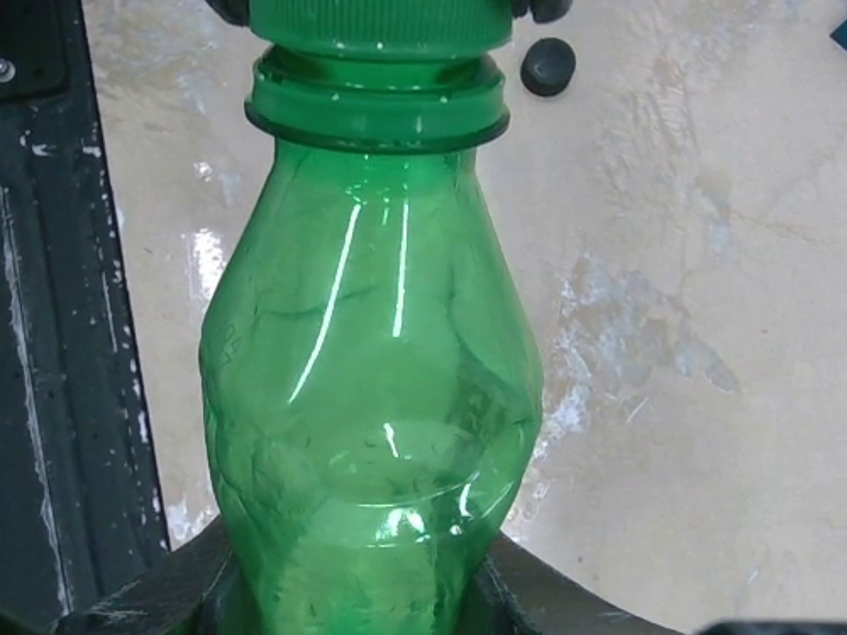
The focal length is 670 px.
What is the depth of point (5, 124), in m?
0.393
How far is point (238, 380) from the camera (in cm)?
8.7
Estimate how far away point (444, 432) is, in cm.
8.7
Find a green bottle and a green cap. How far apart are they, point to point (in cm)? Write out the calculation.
Green bottle: pixel (373, 368), depth ≈ 8.3 cm
Green cap: pixel (361, 29), depth ≈ 6.7 cm
Gap in the image plane ≈ 3.4 cm
Depth gap = 8.3 - 6.7 = 1.6 cm
Straight-line distance = √(gap in the image plane² + depth gap²) = √(3.4² + 1.6²) = 3.8 cm
